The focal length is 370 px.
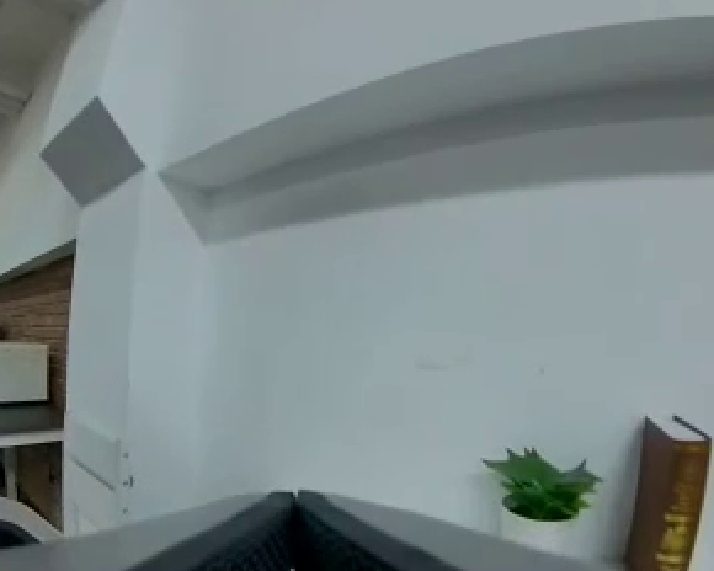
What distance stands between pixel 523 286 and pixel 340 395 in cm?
37.4

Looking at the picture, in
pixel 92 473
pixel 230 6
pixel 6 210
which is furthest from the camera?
pixel 6 210

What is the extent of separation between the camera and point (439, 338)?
2.059 ft

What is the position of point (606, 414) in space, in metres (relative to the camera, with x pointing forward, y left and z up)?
(0.495, -0.375, -0.183)

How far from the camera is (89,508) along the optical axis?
694 mm

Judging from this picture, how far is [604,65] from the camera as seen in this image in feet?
1.631

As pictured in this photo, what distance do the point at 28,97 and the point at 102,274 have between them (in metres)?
2.429

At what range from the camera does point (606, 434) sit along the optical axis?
48.9cm

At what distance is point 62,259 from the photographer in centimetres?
141.6

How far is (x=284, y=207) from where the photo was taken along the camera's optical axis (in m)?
0.819

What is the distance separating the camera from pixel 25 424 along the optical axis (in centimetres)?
92.7

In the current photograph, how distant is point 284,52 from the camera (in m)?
0.668

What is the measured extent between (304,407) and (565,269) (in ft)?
1.742

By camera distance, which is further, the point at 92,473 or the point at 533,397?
the point at 92,473

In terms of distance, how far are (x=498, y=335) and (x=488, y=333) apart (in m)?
0.016

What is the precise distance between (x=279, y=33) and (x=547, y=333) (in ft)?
2.461

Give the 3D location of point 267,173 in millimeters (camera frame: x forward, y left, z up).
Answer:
(859, 210, 272)

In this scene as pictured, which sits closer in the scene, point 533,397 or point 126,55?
point 533,397

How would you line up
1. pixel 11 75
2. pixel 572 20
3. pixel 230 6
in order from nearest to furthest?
pixel 572 20 → pixel 230 6 → pixel 11 75

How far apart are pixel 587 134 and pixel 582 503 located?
1.815ft

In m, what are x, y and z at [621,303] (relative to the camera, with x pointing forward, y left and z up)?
(0.511, -0.396, -0.022)

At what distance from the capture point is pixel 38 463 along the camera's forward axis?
138.3cm

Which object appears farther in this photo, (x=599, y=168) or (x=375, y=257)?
(x=375, y=257)
